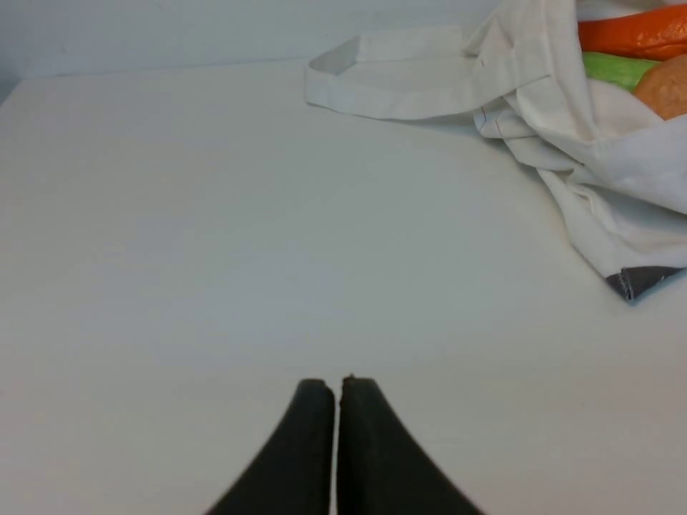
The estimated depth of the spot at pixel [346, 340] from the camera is 30.4 centimetres.
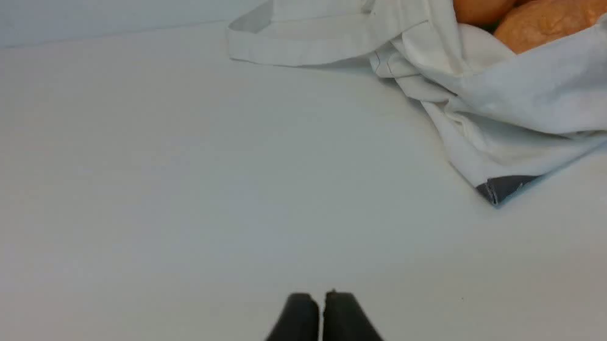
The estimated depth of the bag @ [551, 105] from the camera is 31.9 centimetres.
